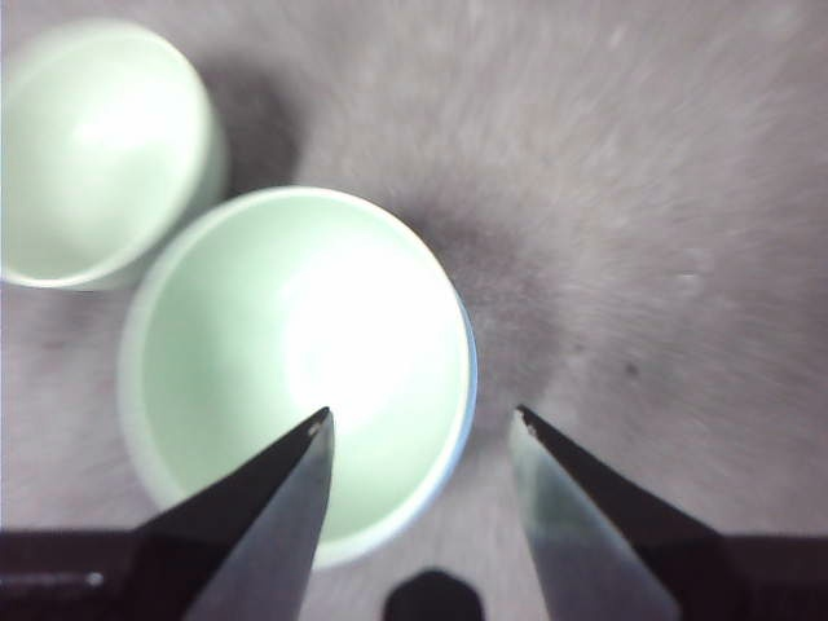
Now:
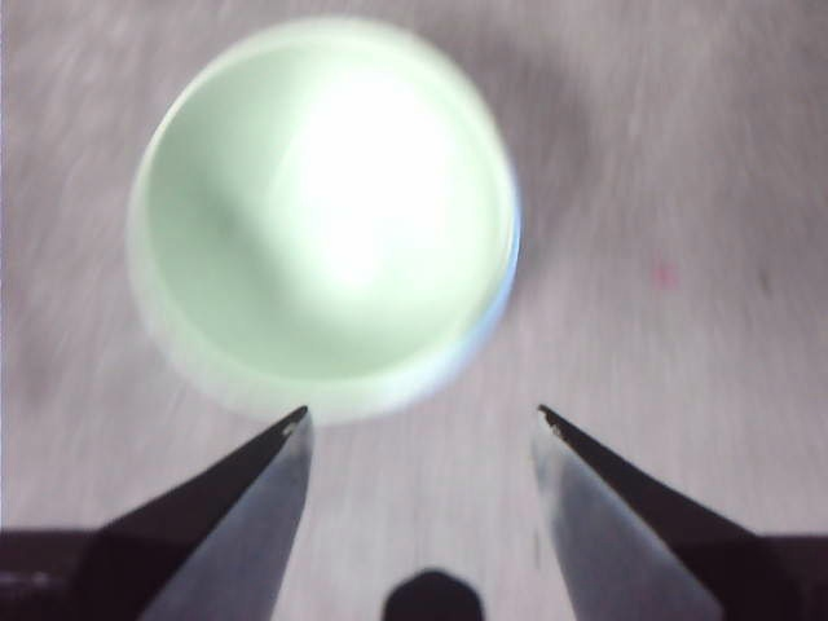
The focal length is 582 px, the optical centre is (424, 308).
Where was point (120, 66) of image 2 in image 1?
[460, 48]
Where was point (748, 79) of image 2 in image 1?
out of view
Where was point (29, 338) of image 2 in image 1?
hidden
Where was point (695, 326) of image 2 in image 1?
out of view
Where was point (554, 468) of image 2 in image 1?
on the gripper
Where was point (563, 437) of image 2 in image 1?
on the gripper
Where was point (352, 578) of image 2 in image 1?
out of view
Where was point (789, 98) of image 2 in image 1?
out of view
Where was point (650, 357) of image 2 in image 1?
out of view
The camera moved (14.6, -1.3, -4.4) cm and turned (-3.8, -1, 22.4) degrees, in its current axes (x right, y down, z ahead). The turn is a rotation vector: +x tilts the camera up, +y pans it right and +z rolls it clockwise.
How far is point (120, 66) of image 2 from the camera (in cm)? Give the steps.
In image 1: (460, 48)
Lens distortion: small
Corrected for the turn = (460, 48) rotated by (3.8, 1, -22.4) degrees = (359, 5)
Parallax in x = 359 - 120 = 239 px
Pixels from centre = 359 - 424 = -65 px
Depth = (focal length × move right - pixels from centre × move ahead) / parallax = (582 × 14.6 - (-65) × (-4.4)) / 239 = (8497.2 - 286) / 239 = 8211.2 / 239 = 34.4 cm
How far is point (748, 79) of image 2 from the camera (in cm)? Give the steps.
In image 1: out of view, so can't triangulate
Estimated depth ≈ 24.4 cm
